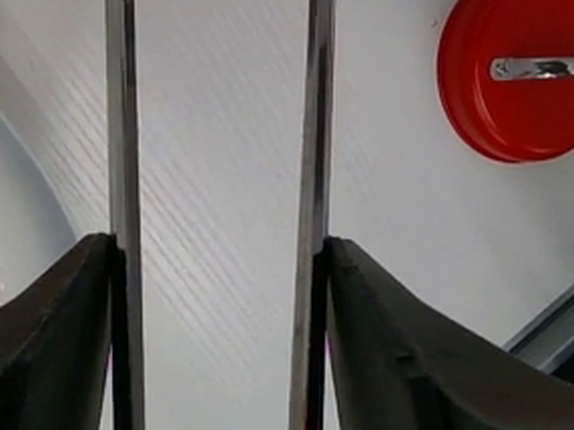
[request] In this image, which is closer: the spot at pixel (356, 105) or the spot at pixel (544, 416)? Tell me briefly.
[reply] Pretty sure it's the spot at pixel (544, 416).
[request] Estimate how far the spot at pixel (544, 416) lies from the spot at pixel (484, 25) in the physical scene. Tell me briefly.
[reply] 36.6 cm or so.
[request] Along the viewing direction, how far away is the spot at pixel (215, 5)? Tell me briefly.
[reply] I'd say 37.2 cm.
